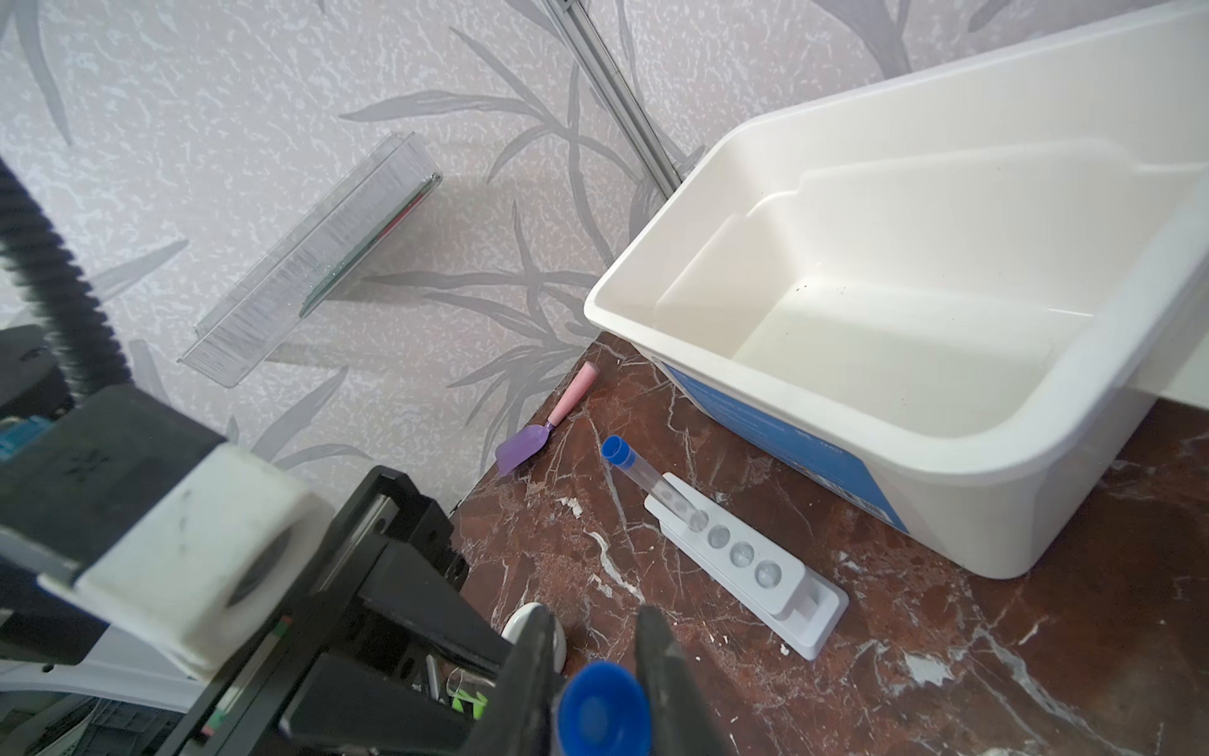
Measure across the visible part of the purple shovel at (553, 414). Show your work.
Real size ≈ 19.9 cm
Edge pixels: (497, 468), (598, 372)
Apparent size = √((598 - 497)² + (468 - 372)²) = 139 px
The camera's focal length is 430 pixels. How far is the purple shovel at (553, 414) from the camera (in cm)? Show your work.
Distance from the camera = focal length · real size / apparent size = 430 · 19.9 / 139 = 61.6 cm
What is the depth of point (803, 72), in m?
0.474
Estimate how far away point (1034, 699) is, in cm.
21.1
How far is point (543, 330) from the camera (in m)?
0.763
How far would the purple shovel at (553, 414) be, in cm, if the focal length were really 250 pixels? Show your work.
Distance from the camera = focal length · real size / apparent size = 250 · 19.9 / 139 = 35.8 cm
